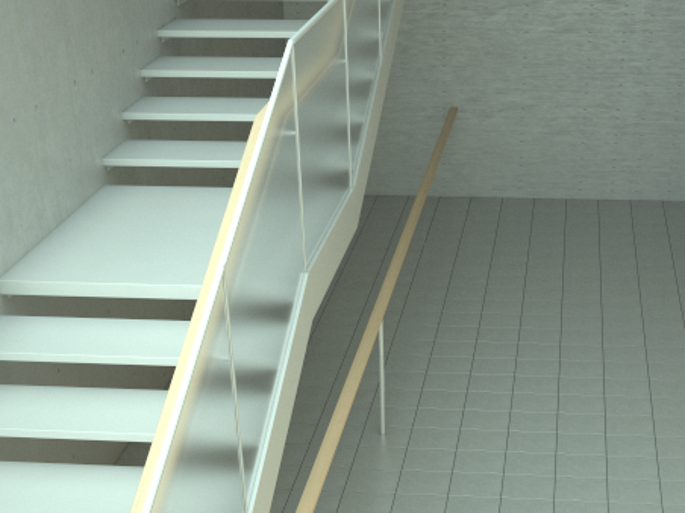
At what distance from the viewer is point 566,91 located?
13.7 metres

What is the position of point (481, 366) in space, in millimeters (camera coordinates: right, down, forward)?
(1020, 778, 9768)

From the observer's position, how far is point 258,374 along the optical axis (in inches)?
217

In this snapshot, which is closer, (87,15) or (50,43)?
(50,43)

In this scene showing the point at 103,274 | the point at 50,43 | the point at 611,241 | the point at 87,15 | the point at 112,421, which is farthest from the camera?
the point at 611,241

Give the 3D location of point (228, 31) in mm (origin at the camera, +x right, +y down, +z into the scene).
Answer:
(-748, -1404, 9603)

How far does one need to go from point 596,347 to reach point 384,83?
251 cm

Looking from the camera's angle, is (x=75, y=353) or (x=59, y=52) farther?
(x=59, y=52)

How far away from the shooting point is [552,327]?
10505 mm

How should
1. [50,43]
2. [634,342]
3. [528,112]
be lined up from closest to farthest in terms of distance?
[50,43] → [634,342] → [528,112]

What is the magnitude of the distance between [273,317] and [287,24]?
4343 millimetres

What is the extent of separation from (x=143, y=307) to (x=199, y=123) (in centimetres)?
205

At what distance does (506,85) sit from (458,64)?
51 centimetres

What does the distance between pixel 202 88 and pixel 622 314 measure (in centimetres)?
368

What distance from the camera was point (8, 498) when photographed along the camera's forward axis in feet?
18.1

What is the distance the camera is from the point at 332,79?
24.1 ft

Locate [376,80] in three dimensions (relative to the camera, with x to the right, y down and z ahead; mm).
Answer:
(225, -1040, 8953)

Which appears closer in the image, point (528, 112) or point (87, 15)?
point (87, 15)

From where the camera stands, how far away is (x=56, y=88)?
7.76 meters

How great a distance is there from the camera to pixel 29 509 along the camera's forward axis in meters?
5.43

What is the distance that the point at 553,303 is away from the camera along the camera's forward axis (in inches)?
435

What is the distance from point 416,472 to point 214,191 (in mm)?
2049

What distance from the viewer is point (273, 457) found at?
18.7 ft
